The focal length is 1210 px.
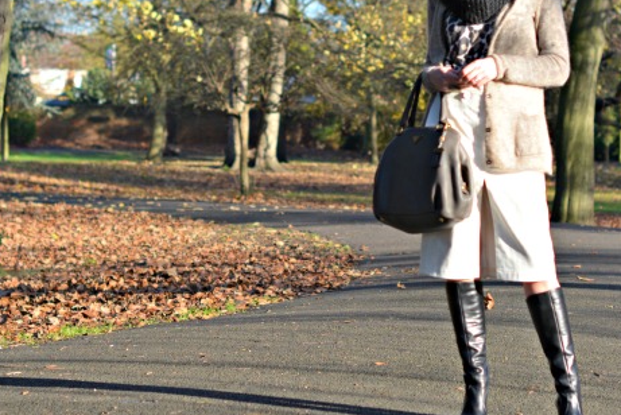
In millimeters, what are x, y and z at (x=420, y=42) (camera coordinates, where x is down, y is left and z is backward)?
(-4102, -2746, -29839)

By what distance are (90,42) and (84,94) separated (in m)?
13.5

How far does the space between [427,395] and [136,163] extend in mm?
35322

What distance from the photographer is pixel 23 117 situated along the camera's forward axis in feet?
175

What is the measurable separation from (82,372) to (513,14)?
279 cm

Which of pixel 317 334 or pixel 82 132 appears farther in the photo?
pixel 82 132

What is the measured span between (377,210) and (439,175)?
0.32 metres

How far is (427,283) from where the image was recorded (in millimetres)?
9789

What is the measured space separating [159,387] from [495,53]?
217 centimetres

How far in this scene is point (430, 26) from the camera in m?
4.77

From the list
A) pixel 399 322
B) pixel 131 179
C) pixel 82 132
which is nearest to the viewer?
pixel 399 322

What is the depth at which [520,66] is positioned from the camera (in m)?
4.53

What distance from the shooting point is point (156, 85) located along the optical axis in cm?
3514

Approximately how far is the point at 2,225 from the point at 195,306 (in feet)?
27.9

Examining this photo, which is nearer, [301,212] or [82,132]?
[301,212]

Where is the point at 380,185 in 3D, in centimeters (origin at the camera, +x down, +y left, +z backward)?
(-8, -26, -456)

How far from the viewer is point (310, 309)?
8610 millimetres

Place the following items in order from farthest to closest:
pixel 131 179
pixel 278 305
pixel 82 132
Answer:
pixel 82 132
pixel 131 179
pixel 278 305

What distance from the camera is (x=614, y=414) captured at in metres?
5.12

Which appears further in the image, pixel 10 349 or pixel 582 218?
pixel 582 218

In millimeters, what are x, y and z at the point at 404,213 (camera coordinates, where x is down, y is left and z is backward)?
(22, -347, -4437)

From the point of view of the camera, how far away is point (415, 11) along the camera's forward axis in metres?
30.8

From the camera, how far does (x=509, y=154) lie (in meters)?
4.51
